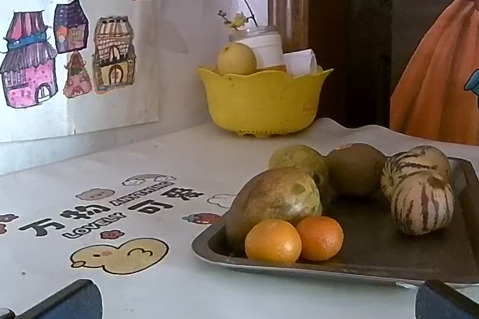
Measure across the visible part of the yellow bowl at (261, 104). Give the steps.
Real size ≈ 16.5 cm
Edge pixels: (207, 101), (318, 103)
Size in pixels = √((318 - 207)² + (103 - 101)²) = 111 px
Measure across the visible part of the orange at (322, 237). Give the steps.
Real size ≈ 2.7 cm
Edge pixels: (301, 241), (343, 234)
Size in pixels = √((343 - 301)² + (241 - 234)²) = 43 px
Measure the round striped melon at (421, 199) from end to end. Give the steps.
Real size ≈ 4.4 cm
Edge pixels: (413, 173), (432, 231)
Size in pixels = √((432 - 413)² + (231 - 173)²) = 61 px
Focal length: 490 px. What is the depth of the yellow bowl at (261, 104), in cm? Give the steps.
Depth = focal length × real size / size in pixels = 490 × 16.5 / 111 = 72.8 cm
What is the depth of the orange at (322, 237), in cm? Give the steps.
Depth = focal length × real size / size in pixels = 490 × 2.7 / 43 = 30.8 cm
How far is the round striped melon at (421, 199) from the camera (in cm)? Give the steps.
Depth = focal length × real size / size in pixels = 490 × 4.4 / 61 = 35.3 cm
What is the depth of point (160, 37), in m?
0.70
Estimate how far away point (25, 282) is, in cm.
27.2
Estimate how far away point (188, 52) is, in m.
0.76
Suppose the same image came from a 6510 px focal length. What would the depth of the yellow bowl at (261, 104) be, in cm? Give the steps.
Depth = focal length × real size / size in pixels = 6510 × 16.5 / 111 = 967.7 cm
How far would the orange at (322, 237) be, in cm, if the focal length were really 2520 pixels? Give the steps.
Depth = focal length × real size / size in pixels = 2520 × 2.7 / 43 = 158.2 cm
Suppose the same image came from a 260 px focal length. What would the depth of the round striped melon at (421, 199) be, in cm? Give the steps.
Depth = focal length × real size / size in pixels = 260 × 4.4 / 61 = 18.8 cm
